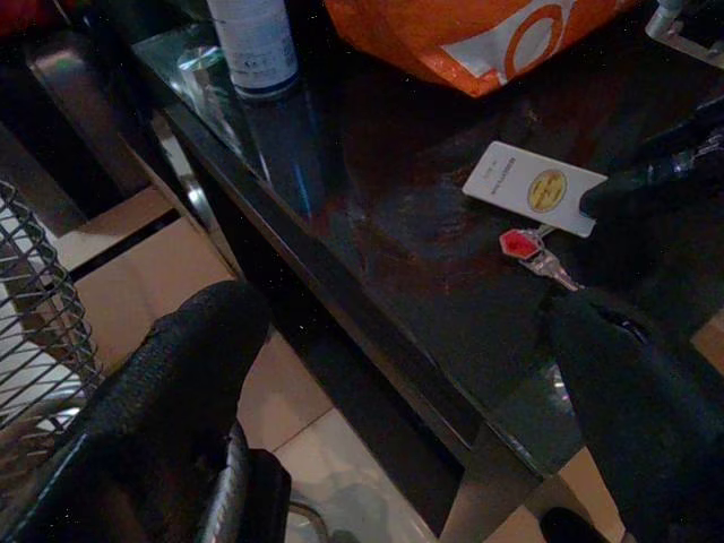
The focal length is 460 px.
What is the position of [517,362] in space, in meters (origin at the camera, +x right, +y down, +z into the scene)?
(0.079, 0.043, 0.242)

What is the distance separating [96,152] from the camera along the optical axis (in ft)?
2.797

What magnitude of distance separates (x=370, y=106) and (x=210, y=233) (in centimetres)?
42.5

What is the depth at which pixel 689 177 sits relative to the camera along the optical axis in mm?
215

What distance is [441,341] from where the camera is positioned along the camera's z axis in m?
0.254

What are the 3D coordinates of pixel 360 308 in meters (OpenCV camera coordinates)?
(-0.005, 0.018, 0.306)

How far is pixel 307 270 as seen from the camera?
36.3cm

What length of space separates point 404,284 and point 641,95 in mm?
261

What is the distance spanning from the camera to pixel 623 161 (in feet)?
1.038

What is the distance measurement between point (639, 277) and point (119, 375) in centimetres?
27.7

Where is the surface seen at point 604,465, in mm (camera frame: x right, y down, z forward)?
(40, 31, 77)

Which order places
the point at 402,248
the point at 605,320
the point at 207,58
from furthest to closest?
the point at 207,58 → the point at 402,248 → the point at 605,320

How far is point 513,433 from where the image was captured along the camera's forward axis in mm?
223

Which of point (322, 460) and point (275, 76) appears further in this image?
point (322, 460)

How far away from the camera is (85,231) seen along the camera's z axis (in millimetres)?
883

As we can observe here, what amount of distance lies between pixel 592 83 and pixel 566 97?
0.032 meters

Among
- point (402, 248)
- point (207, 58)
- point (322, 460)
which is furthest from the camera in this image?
point (322, 460)

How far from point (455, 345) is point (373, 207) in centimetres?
11.9

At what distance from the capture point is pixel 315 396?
0.897 m

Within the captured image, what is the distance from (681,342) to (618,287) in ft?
0.691

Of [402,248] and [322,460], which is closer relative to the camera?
[402,248]

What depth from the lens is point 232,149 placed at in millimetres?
382

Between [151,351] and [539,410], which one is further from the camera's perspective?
[539,410]
